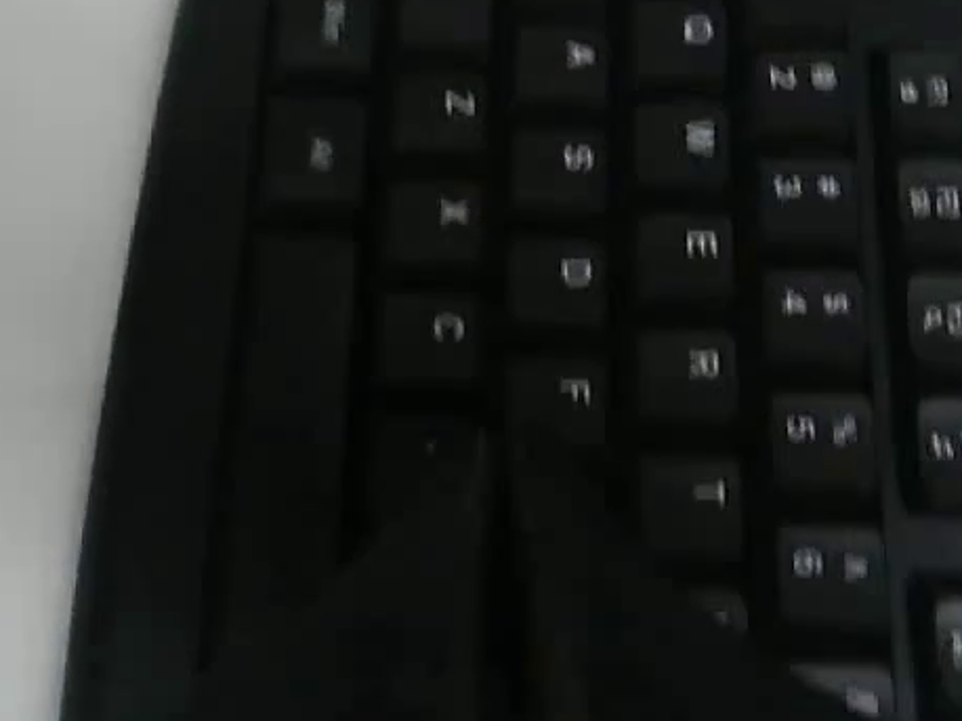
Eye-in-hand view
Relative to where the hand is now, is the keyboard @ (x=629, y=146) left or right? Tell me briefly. In this image, the keyboard @ (x=629, y=146) sits on the gripper's right.
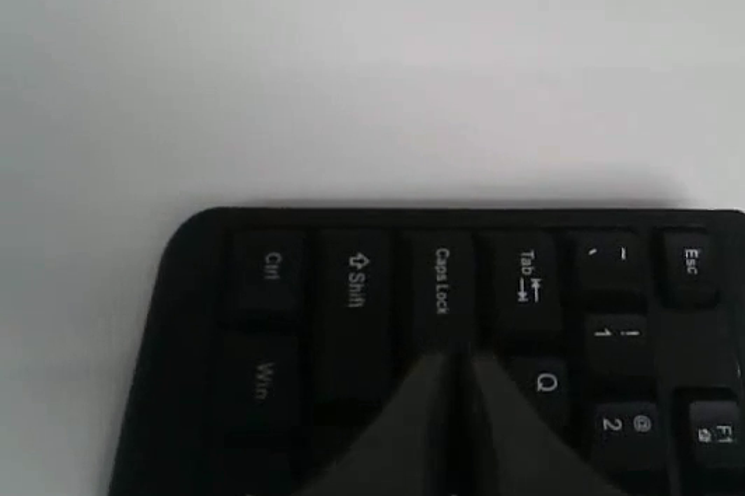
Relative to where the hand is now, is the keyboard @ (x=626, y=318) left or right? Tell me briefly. In this image, the keyboard @ (x=626, y=318) sits on the gripper's right.
